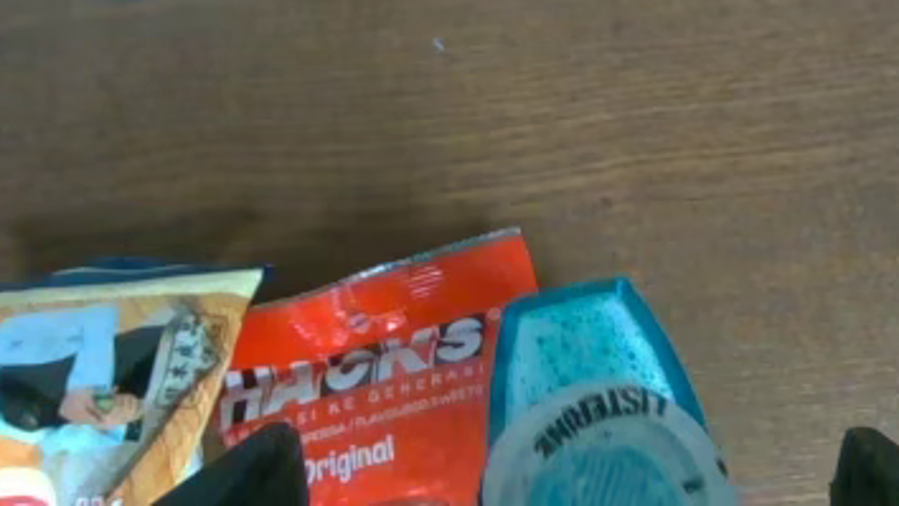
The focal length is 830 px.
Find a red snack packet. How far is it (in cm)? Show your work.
Pixel: (359, 364)
Edge pixels: (356, 279), (420, 499)
Size in the image = √((420 - 356)² + (499 - 279)²) = 229 px
Real size ≈ 6.9 cm
Depth = focal length · real size / size in the image = 830 · 6.9 / 229 = 25.0 cm
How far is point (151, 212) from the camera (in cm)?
29.8
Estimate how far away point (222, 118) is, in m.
0.31
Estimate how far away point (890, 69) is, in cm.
29.8
